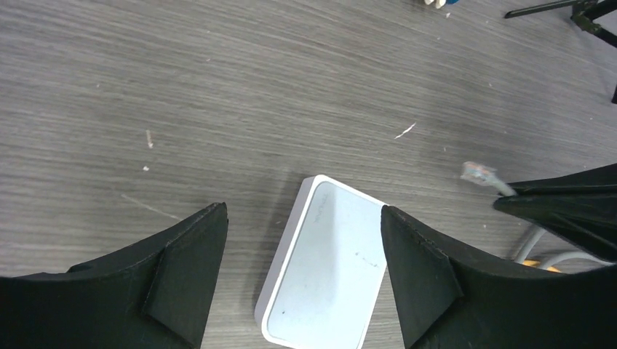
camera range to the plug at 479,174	21.2 cm
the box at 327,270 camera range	19.4 cm
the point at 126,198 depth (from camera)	17.8 cm
